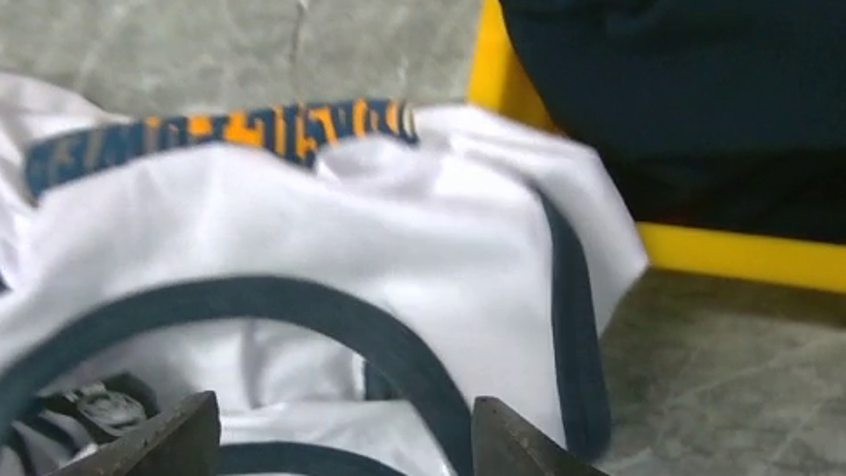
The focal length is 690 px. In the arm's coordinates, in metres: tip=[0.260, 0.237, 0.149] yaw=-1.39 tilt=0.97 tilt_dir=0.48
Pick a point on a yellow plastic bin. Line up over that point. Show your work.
Yellow plastic bin: at (501, 88)
Where the gripper would land: (435, 395)
Gap right in the image ≈ 0.019 m
Gap up in the image ≈ 0.097 m
Image right, in the arm's axes = (cos(yaw), sin(yaw)) = (cos(-1.39), sin(-1.39)) = (0.180, -0.984)
Image up, in the arm's axes = (-sin(yaw), cos(yaw)) = (0.984, 0.180)
Move = gap right · image right + gap up · image up = 0.019 · (0.180, -0.984) + 0.097 · (0.984, 0.180) = (0.099, -0.001) m
New position = tip + move = (0.260, 0.237) + (0.099, -0.001) = (0.359, 0.236) m
Length of the move = √(0.099² + (-0.001)²) = 0.099 m
Lined up before moving (within 0.02 m)? 0.099 ≥ 0.02, so no
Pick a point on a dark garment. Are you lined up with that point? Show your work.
Dark garment: at (726, 53)
Where the gripper would land: (435, 395)
Gap right in the image ≈ 0.080 m
Gap up in the image ≈ 0.090 m
Image right, in the arm's axes = (cos(yaw), sin(yaw)) = (cos(-1.39), sin(-1.39)) = (0.180, -0.984)
Image up, in the arm's axes = (-sin(yaw), cos(yaw)) = (0.984, 0.180)
Move = gap right · image right + gap up · image up = 0.080 · (0.180, -0.984) + 0.090 · (0.984, 0.180) = (0.103, -0.063) m
New position = tip + move = (0.260, 0.237) + (0.103, -0.063) = (0.363, 0.174) m
Length of the move = √(0.103² + (-0.063)²) = 0.121 m
Lined up (within 0.02 m)? 0.121 ≥ 0.02, so no
